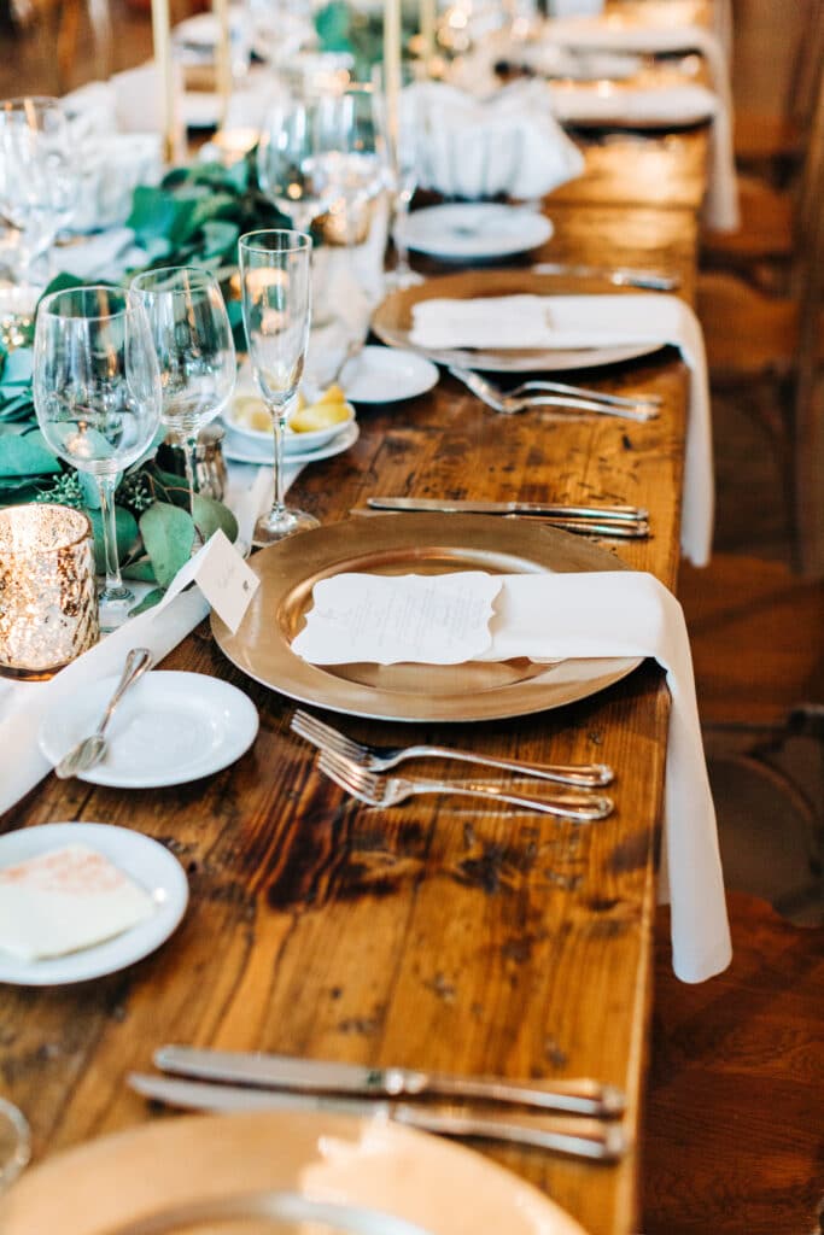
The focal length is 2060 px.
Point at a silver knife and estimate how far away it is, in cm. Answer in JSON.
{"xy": [402, 1113], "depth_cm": 108.3}
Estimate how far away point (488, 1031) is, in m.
1.132
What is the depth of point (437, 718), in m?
1.336
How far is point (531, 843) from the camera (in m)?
1.264
